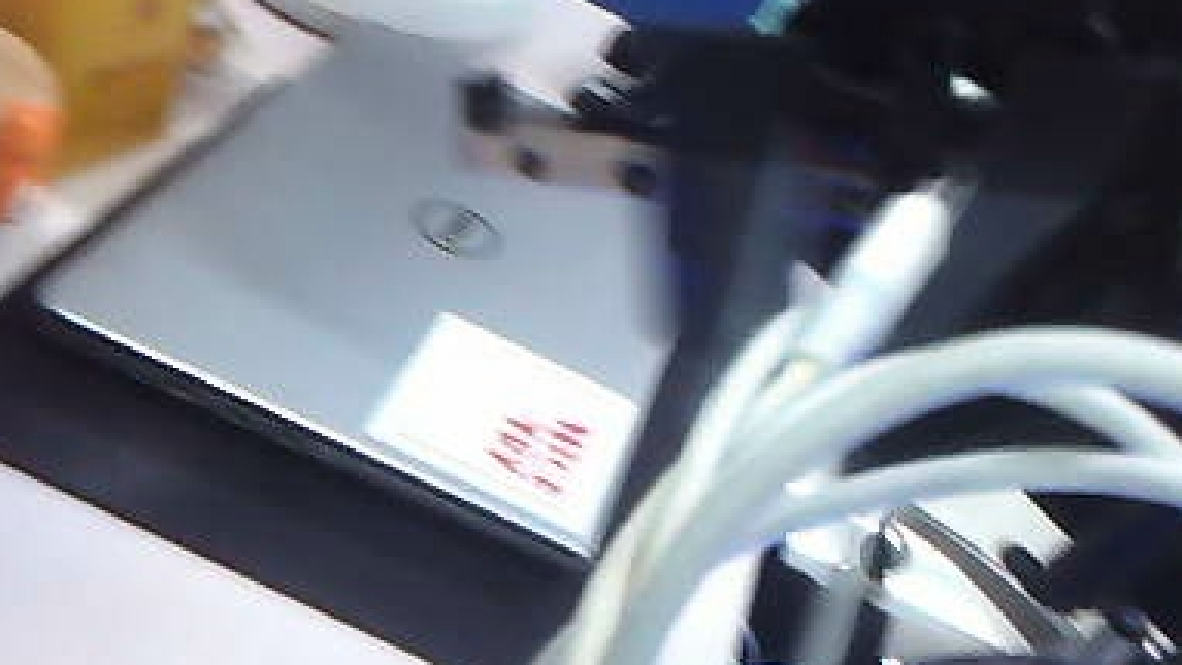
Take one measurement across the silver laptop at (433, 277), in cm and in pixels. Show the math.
True span ≈ 22.5 cm
Opposite edges: (196, 168), (654, 379)
Span in the image = sqrt((654 - 196)^2 + (379 - 168)^2) = 504 px
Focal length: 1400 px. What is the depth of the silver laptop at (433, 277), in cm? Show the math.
Depth = focal length * true span / span in the image = 1400 * 22.5 / 504 = 62.5 cm
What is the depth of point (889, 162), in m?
0.223
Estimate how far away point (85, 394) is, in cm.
51.4
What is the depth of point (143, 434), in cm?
51.1
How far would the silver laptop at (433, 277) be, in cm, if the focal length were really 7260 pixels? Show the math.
Depth = focal length * true span / span in the image = 7260 * 22.5 / 504 = 324.1 cm
